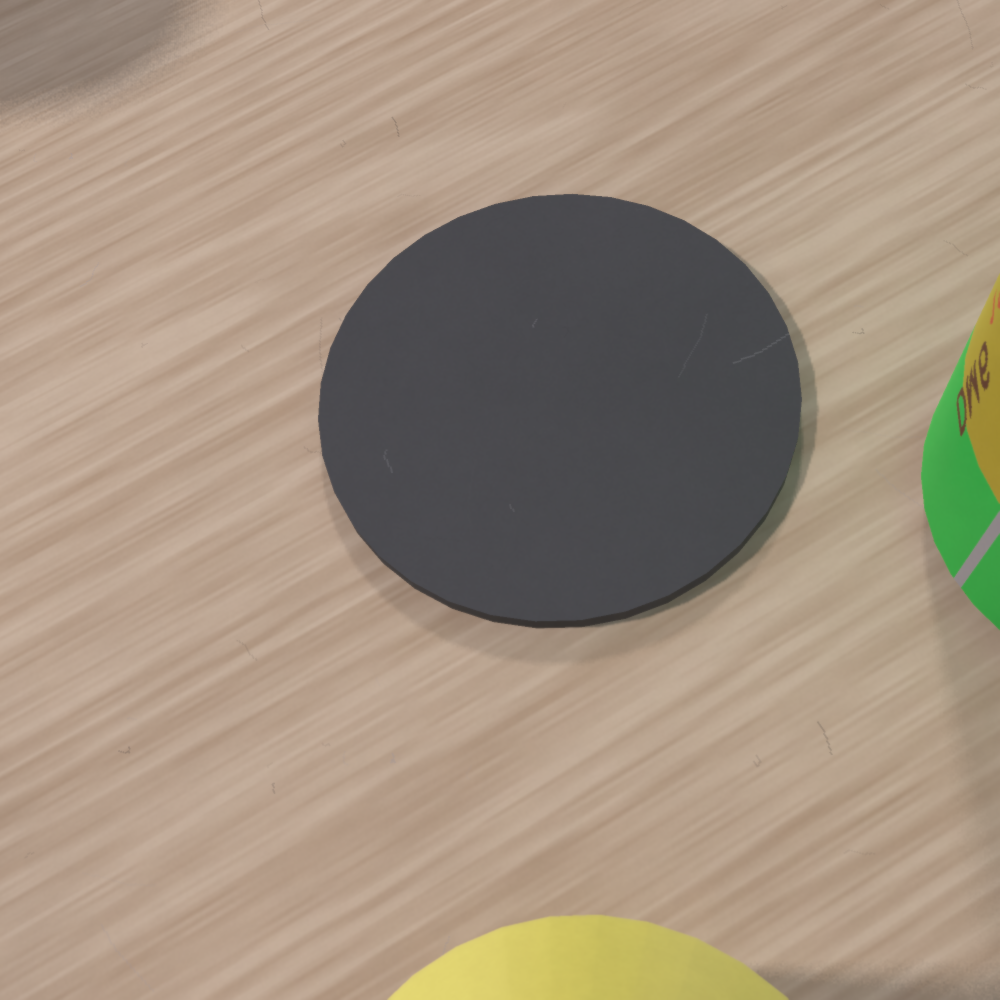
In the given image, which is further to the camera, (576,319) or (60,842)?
(576,319)

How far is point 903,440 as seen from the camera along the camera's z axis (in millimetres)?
221

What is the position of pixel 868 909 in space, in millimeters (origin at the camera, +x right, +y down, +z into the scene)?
(57, 63, 190)

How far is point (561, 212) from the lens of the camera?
0.800 ft

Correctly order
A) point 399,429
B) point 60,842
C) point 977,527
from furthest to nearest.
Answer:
point 399,429
point 60,842
point 977,527

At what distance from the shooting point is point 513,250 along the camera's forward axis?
0.24 metres

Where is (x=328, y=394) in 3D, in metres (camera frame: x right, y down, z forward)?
(-0.032, -0.020, 0.233)

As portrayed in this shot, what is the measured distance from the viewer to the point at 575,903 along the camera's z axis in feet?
0.64

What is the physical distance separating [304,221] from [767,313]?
0.317ft

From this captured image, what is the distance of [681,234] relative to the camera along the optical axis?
239 mm

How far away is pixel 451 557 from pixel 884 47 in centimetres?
14.3

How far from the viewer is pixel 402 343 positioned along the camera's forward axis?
23.5 cm

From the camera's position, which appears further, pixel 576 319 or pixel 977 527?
pixel 576 319

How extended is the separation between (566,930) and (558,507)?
11.1 cm

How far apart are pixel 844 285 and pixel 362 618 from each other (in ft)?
0.36

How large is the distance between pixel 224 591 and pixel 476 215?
8.9 cm

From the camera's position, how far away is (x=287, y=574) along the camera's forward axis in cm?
22.3

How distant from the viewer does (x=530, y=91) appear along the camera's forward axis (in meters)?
0.26

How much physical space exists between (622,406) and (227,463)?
7.5 centimetres

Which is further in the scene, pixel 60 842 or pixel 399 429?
pixel 399 429

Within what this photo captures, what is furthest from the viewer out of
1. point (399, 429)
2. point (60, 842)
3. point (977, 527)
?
point (399, 429)

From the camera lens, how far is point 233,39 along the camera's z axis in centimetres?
27.7

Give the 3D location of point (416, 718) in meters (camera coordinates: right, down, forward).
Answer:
(-0.014, 0.037, 0.210)
